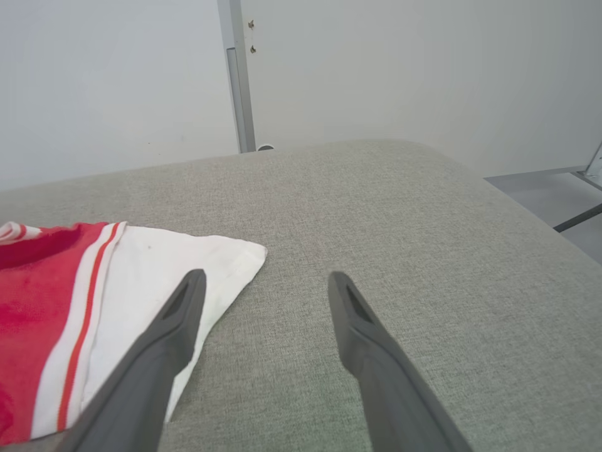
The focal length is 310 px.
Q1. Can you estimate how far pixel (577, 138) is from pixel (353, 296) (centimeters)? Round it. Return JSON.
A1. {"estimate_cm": 102}

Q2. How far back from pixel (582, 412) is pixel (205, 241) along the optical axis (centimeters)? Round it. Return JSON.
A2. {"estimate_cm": 7}

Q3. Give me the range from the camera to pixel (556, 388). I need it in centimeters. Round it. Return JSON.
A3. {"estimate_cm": 16}

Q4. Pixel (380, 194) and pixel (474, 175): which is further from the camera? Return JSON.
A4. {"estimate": "pixel (474, 175)"}

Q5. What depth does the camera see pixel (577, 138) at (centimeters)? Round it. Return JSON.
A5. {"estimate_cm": 82}

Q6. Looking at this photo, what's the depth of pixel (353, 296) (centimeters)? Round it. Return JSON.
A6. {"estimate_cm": 10}

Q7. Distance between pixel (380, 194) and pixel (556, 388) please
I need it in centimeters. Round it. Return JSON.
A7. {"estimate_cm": 18}

